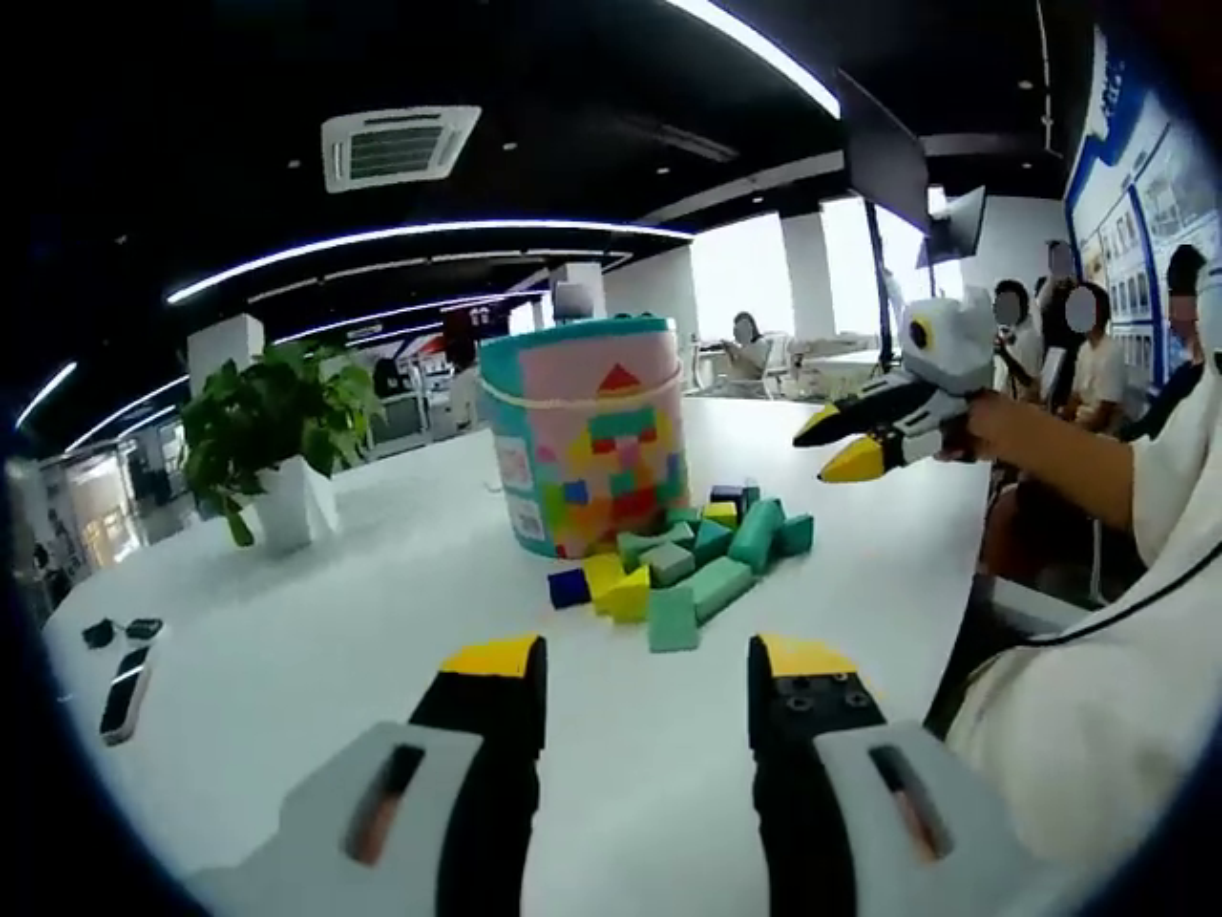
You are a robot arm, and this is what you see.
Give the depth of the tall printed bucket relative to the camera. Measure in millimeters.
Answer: The depth is 315 mm.
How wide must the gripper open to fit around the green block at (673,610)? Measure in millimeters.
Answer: I'd estimate 30 mm.
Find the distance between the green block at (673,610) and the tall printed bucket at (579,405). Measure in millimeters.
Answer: About 170 mm apart.
